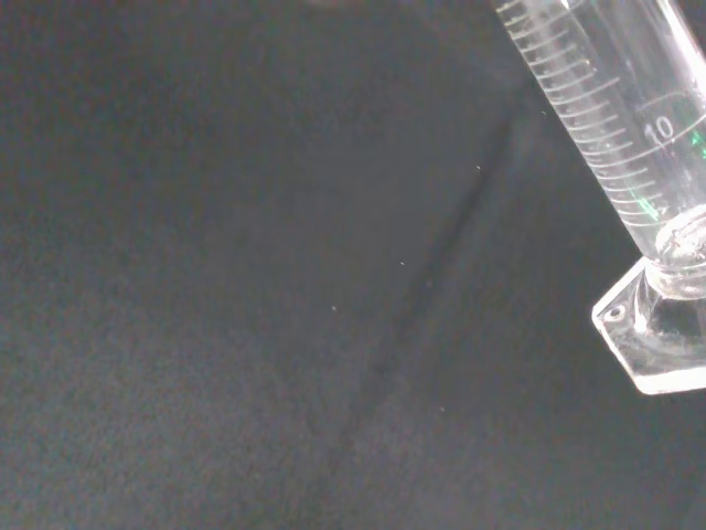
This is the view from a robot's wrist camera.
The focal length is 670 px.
How much farther the point at 682,457 is than the point at 417,35 from the camera: 4.2in.
The estimated depth of the point at 397,287 from the camera is 12.1in.
The estimated depth of the point at 147,441 from the camera is 10.7in.
